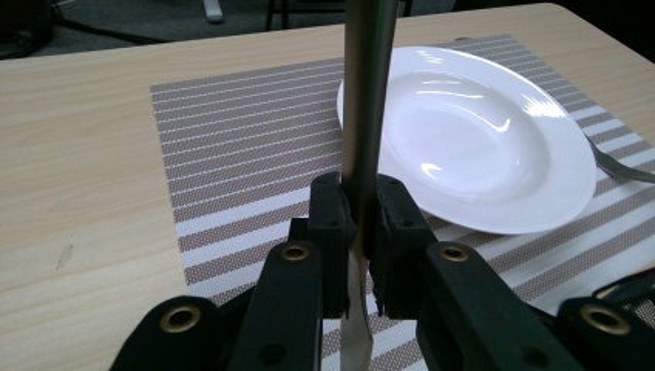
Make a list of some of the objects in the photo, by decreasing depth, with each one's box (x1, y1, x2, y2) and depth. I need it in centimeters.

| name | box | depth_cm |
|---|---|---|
| metal fork | [587, 138, 655, 184] | 31.6 |
| white plate | [378, 46, 596, 233] | 30.0 |
| striped placemat | [151, 36, 655, 369] | 26.9 |

